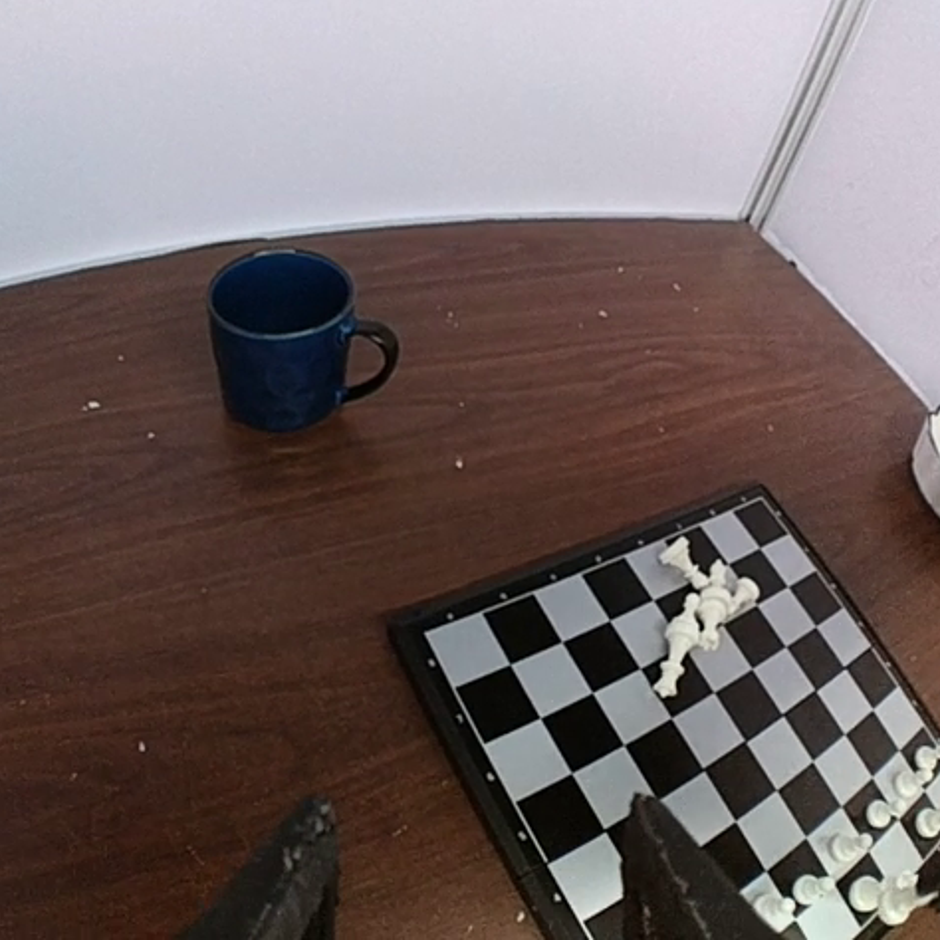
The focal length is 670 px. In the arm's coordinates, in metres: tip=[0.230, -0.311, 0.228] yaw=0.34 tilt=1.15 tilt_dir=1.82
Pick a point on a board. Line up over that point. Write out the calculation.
Board: at (790, 726)
Spot straight below the gripper: (382, 913)
Error right in the image ~ 0.214 m
Error up in the image ~ 0.093 m
Image right, in the arm's axes = (cos(yaw), sin(yaw)) = (cos(0.34), sin(0.34)) = (0.943, 0.333)
Image up, in the arm's axes = (-sin(yaw), cos(yaw)) = (-0.333, 0.943)
Move = error right * image right + error up * image up = 0.214 * (0.943, 0.333) + 0.093 * (-0.333, 0.943) = (0.171, 0.159) m
Goal = tip + move = (0.230, -0.311) + (0.171, 0.159) = (0.401, -0.152) m
Length of the move = sqrt(0.171**2 + 0.159**2) = 0.233 m
Lined up before the move (within 0.02 m)? 0.233 >= 0.02, so no
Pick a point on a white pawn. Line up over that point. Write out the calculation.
White pawn: at (812, 889)
Spot straight below the gripper: (382, 913)
Error right in the image ~ 0.211 m
Error up in the image ~ 0.000 m
Image right, in the arm's axes = (cos(yaw), sin(yaw)) = (cos(0.34), sin(0.34)) = (0.943, 0.333)
Image up, in the arm's axes = (-sin(yaw), cos(yaw)) = (-0.333, 0.943)
Move = error right * image right + error up * image up = 0.211 * (0.943, 0.333) + 0.000 * (-0.333, 0.943) = (0.199, 0.070) m
Goal = tip + move = (0.230, -0.311) + (0.199, 0.070) = (0.429, -0.241) m
Length of the move = sqrt(0.199**2 + 0.070**2) = 0.211 m
Lined up before the move (within 0.02 m)? 0.211 >= 0.02, so no
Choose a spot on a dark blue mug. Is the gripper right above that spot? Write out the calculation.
Dark blue mug: at (280, 304)
Spot straight below the gripper: (382, 913)
Error right in the image ~ -0.104 m
Error up in the image ~ 0.337 m
Image right, in the arm's axes = (cos(yaw), sin(yaw)) = (cos(0.34), sin(0.34)) = (0.943, 0.333)
Image up, in the arm's axes = (-sin(yaw), cos(yaw)) = (-0.333, 0.943)
Move = error right * image right + error up * image up = -0.104 * (0.943, 0.333) + 0.337 * (-0.333, 0.943) = (-0.210, 0.283) m
Goal = tip + move = (0.230, -0.311) + (-0.210, 0.283) = (0.020, -0.028) m
Length of the move = sqrt((-0.210)**2 + 0.283**2) = 0.352 m
Lined up (within 0.02 m)? 0.352 >= 0.02, so no
